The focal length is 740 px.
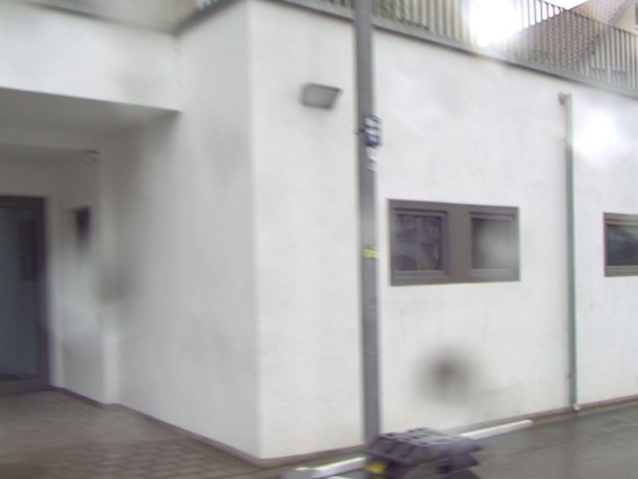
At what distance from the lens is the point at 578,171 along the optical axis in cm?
844

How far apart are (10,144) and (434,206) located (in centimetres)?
400

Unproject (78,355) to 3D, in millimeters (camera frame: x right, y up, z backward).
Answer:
(-2596, -1205, -7815)

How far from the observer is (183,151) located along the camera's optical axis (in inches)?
249

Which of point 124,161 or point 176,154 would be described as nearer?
point 176,154

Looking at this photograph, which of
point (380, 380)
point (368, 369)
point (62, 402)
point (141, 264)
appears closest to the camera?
point (380, 380)

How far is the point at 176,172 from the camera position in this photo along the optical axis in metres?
6.41

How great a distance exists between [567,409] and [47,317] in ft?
19.4

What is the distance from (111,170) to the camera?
24.5ft

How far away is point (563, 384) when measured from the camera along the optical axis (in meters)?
8.04

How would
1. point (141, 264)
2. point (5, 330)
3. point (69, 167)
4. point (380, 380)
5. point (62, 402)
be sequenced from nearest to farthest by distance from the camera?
point (380, 380) < point (141, 264) < point (62, 402) < point (69, 167) < point (5, 330)

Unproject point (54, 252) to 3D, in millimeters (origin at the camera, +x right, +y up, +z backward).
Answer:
(-2975, -136, -8216)

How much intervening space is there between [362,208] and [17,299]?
19.8 feet

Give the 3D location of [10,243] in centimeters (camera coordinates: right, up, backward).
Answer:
(-420, -5, -991)

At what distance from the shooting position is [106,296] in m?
7.30

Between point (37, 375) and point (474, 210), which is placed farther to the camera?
point (37, 375)

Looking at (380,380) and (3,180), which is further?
(3,180)

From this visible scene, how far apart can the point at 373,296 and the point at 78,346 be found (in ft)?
12.9

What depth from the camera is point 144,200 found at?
6.87m

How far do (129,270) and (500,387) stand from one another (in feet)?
12.5

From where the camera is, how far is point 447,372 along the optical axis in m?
6.83

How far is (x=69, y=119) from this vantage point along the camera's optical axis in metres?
6.60

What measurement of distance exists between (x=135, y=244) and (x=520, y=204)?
3902 millimetres
